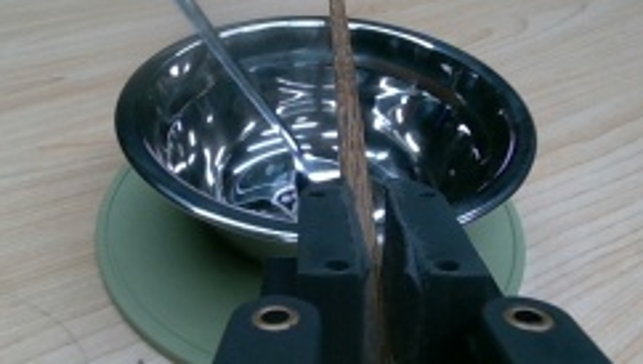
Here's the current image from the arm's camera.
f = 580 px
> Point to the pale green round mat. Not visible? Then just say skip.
(155, 277)
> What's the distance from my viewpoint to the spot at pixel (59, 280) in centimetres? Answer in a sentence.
The camera is 19.3 cm from the spot at pixel (59, 280).
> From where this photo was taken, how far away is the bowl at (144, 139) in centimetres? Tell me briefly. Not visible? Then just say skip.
17.5 cm, roughly.
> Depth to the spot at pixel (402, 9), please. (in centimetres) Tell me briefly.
Around 39.3 cm.
